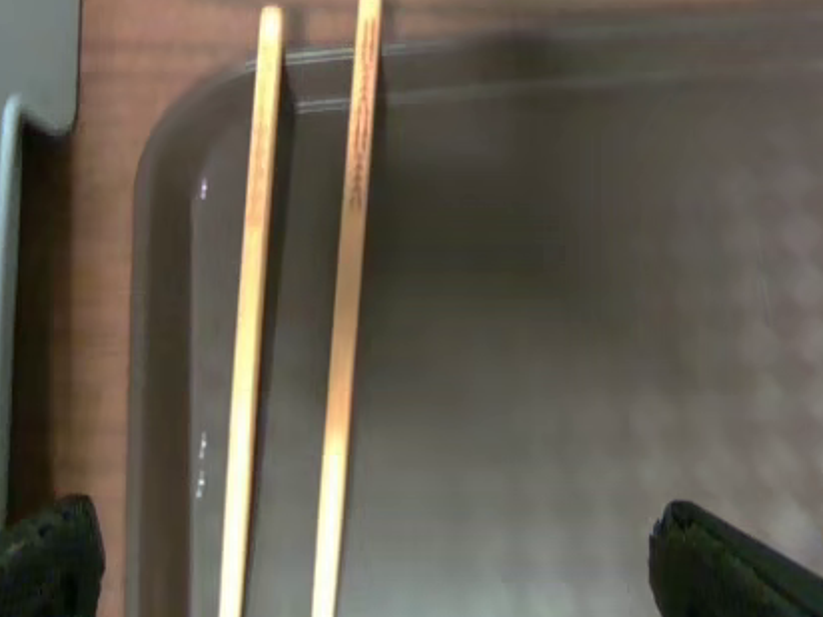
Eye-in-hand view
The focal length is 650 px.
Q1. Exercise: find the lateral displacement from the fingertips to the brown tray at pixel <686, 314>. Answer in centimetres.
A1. 9.6 centimetres to the right

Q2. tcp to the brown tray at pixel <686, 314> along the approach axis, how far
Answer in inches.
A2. roughly 4.3 inches

